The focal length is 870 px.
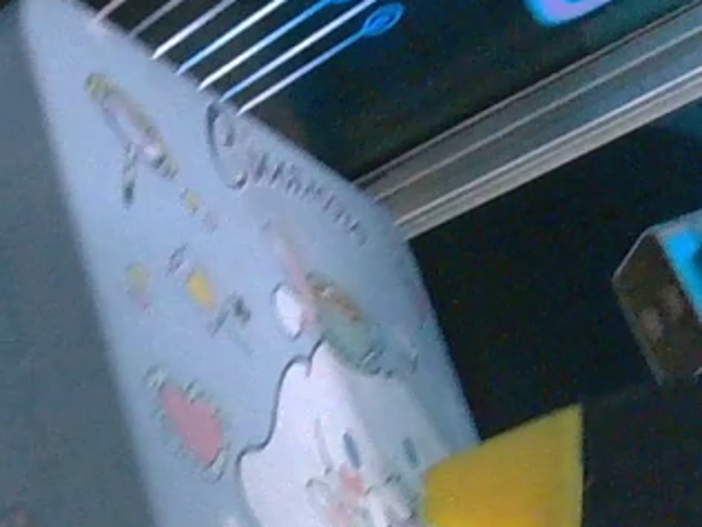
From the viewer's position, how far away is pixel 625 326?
57.1cm

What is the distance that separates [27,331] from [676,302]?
0.669ft

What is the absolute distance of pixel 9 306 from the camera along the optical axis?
140 mm

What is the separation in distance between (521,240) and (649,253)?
0.323 meters

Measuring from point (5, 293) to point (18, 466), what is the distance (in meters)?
0.029

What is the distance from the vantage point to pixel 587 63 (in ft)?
1.749

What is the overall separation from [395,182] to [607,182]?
138mm

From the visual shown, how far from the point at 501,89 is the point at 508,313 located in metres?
0.152

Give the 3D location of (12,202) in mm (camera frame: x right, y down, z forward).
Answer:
(-58, -11, 146)

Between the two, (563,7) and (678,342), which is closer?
(678,342)

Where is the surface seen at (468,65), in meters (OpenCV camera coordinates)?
(0.062, -0.105, 0.491)

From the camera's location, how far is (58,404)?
13.2 cm

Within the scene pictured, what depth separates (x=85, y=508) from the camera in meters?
0.125

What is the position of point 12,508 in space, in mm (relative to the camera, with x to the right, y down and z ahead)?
(-54, 39, 131)

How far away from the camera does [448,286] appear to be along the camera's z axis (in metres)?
0.619

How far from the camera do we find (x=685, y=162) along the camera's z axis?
0.569m

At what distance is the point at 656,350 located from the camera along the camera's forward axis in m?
0.294

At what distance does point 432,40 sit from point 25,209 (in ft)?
1.103

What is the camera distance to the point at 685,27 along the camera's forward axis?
1.710 ft
